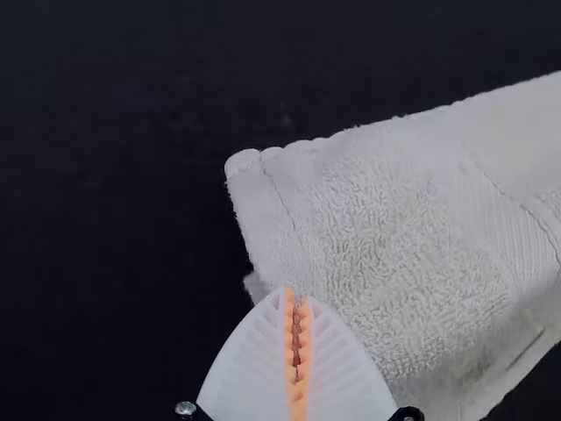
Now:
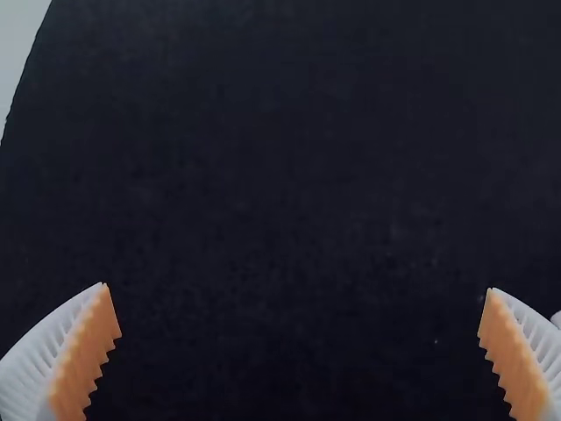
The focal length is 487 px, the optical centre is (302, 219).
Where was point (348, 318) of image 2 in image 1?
[118, 167]
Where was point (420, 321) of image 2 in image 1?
[204, 154]
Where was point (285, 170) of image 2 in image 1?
[61, 24]
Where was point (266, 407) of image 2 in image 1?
[46, 293]
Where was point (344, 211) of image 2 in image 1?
[117, 47]
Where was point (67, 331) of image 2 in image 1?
on the gripper
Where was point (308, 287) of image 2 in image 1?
[75, 141]
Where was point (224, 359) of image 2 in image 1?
[5, 246]
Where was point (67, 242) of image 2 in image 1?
out of view
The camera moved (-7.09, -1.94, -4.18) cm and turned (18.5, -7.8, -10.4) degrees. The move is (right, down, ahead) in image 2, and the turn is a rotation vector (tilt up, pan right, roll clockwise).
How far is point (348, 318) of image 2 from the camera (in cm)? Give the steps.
Same point in image 1: (118, 167)
Lens distortion: too large to triangulate
Estimated depth ≈ 22.9 cm
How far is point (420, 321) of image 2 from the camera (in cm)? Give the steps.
Same point in image 1: (204, 154)
Lens distortion: too large to triangulate
Estimated depth ≈ 22.8 cm
